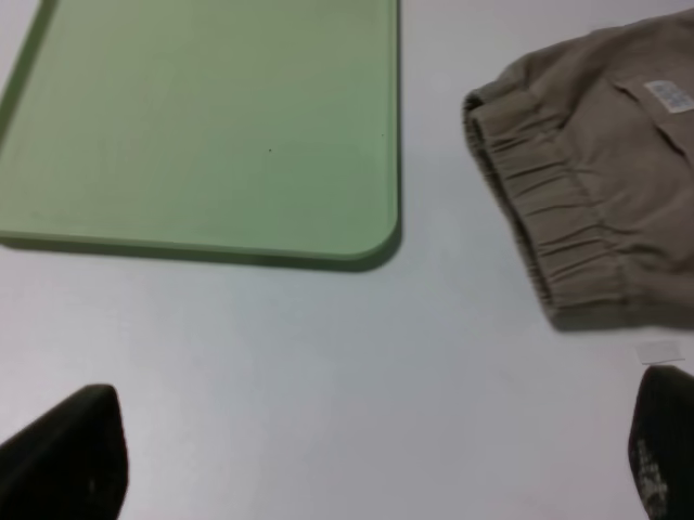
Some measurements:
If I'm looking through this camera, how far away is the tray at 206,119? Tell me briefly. 0.461 m from the camera.
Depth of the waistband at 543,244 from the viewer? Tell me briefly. 0.399 m or so.
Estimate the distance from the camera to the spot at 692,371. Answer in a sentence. Its depth is about 0.390 m.
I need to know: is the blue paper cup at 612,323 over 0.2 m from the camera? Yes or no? I can't answer that: there isn't a blue paper cup in the photo.
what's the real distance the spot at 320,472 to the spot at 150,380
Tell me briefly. roughly 0.105 m
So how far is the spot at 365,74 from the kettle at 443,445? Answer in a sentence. I'd need a view that shows the kettle, and this one doesn't.
